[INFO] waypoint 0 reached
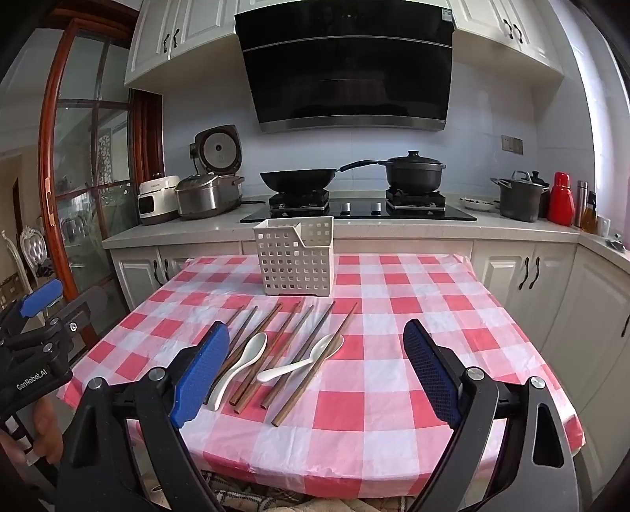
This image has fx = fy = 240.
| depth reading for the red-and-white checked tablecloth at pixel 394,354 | 31.6 cm |
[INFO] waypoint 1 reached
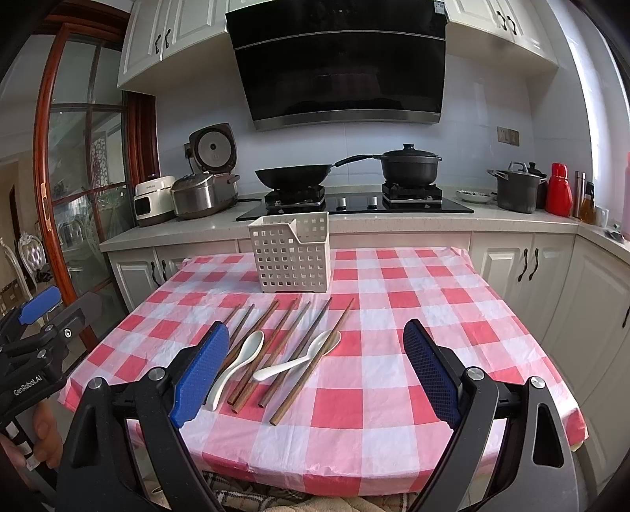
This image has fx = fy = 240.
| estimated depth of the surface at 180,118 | 111.2 cm |
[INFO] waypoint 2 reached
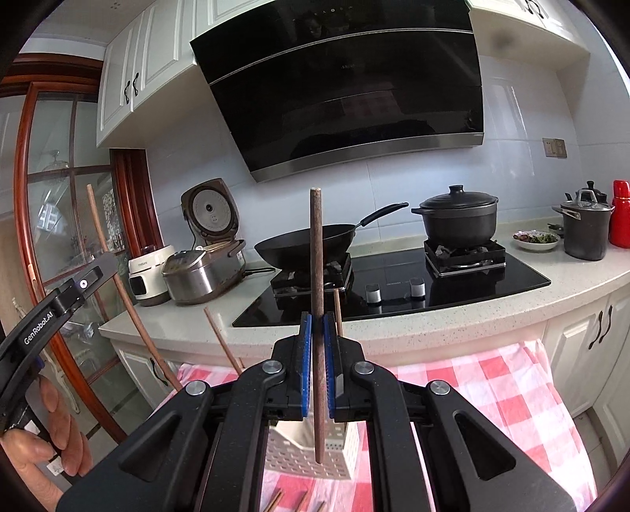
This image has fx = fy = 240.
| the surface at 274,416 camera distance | 6.0 cm |
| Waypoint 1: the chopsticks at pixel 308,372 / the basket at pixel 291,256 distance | 23.3 cm |
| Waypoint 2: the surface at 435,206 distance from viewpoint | 56.3 cm |
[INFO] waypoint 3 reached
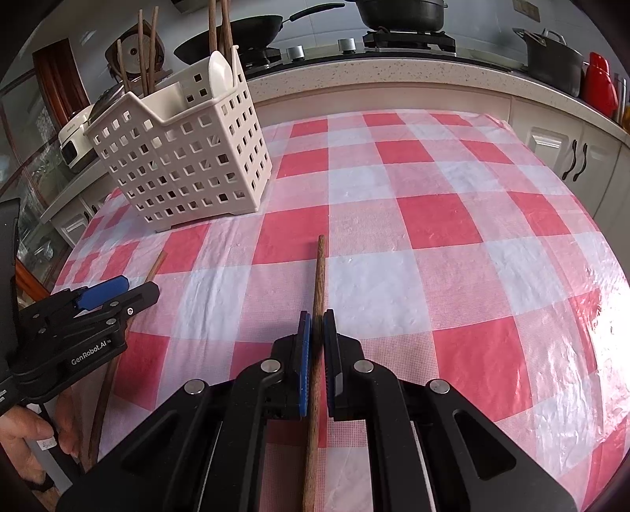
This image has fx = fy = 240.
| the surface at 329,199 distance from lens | 20.2 cm |
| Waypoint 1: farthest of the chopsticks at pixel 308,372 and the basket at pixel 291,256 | the basket |
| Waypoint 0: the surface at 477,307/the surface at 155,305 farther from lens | the surface at 155,305 |
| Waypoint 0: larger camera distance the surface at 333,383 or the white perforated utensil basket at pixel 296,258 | the white perforated utensil basket at pixel 296,258 |
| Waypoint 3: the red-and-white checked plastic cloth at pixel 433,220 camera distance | 16.5 cm |
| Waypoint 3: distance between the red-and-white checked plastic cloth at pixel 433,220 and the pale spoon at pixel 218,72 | 20.1 cm |
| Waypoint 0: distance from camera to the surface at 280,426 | 22.1 cm |
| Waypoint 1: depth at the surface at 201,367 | 8.2 cm |
